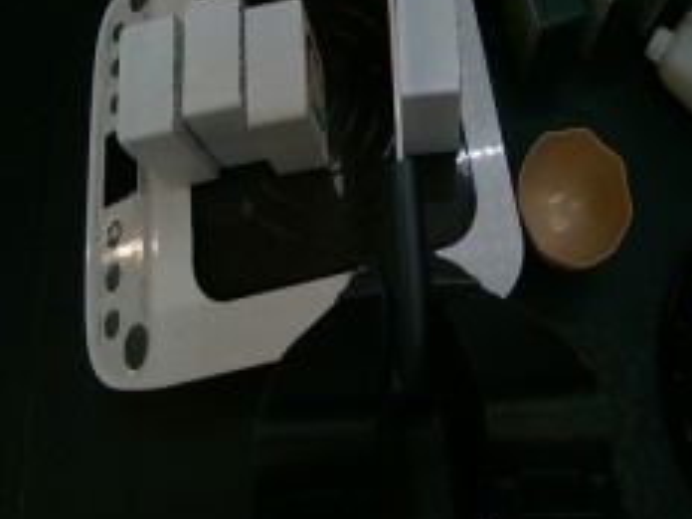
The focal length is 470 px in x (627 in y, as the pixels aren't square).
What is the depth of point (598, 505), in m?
0.07
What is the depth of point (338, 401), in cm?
7.3
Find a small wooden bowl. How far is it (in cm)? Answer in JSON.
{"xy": [577, 189], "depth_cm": 19.9}
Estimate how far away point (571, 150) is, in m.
0.20
